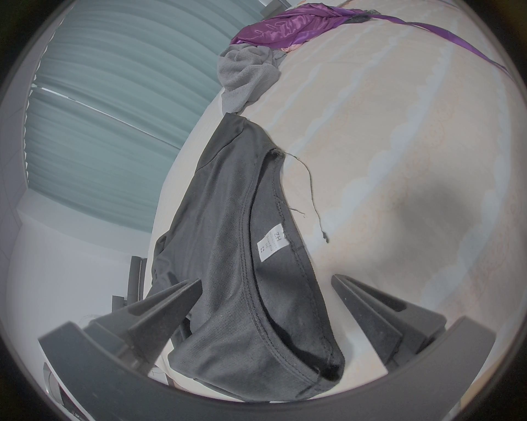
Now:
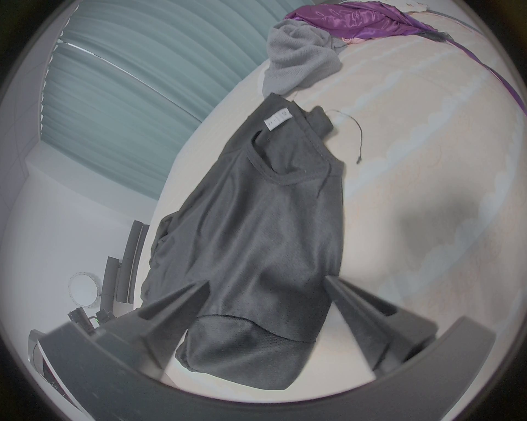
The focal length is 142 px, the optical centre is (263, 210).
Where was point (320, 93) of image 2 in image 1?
[263, 103]
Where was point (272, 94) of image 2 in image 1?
[227, 114]
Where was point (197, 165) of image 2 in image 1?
[181, 187]
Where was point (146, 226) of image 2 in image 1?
[145, 259]
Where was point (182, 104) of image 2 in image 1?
[158, 135]
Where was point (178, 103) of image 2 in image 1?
[155, 135]
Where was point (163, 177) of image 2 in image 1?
[152, 209]
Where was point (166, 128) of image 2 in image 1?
[147, 160]
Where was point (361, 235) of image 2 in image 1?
[292, 194]
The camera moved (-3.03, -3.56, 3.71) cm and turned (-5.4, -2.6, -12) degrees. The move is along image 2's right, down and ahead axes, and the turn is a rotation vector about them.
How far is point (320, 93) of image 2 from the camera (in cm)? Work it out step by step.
Match in image 1: (263, 103)
Lens distortion: too large to triangulate
Estimated depth ≈ 16.3 cm
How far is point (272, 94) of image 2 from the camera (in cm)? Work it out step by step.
Match in image 1: (227, 114)
Lens distortion: too large to triangulate
Estimated depth ≈ 18.1 cm
